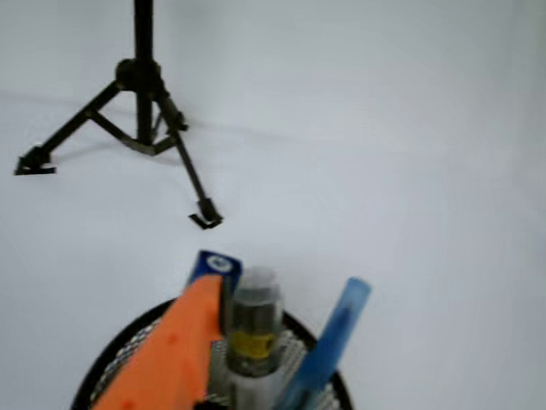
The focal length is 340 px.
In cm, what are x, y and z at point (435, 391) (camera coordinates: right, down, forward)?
(11.3, 13.0, 24.7)

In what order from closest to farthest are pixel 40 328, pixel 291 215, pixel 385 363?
pixel 40 328 < pixel 385 363 < pixel 291 215

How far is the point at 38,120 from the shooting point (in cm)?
36.3

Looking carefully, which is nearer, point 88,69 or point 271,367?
point 271,367

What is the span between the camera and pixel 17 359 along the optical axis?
19.5 cm

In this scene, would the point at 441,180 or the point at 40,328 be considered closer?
the point at 40,328

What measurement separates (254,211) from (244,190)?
30 mm

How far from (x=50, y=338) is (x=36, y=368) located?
0.061 feet

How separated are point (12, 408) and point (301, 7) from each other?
39.8 centimetres

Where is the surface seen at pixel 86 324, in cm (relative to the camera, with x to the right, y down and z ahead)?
(-11.9, 7.6, 22.0)

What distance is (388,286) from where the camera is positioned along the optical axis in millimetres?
306

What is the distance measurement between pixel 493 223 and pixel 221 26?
1.245 ft

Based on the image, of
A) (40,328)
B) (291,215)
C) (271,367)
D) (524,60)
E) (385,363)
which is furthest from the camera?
(524,60)

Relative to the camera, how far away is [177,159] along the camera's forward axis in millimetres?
370

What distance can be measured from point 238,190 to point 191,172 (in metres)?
0.066

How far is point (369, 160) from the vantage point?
450 mm

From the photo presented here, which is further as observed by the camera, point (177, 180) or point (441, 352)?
point (177, 180)

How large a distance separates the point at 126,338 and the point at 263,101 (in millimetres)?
344

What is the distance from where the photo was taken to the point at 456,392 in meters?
0.250

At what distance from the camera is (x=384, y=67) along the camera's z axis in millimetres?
402

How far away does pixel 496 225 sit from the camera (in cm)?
41.1

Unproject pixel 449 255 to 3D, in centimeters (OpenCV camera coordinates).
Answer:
(17.7, 5.1, 35.5)

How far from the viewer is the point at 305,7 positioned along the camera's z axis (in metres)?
0.360
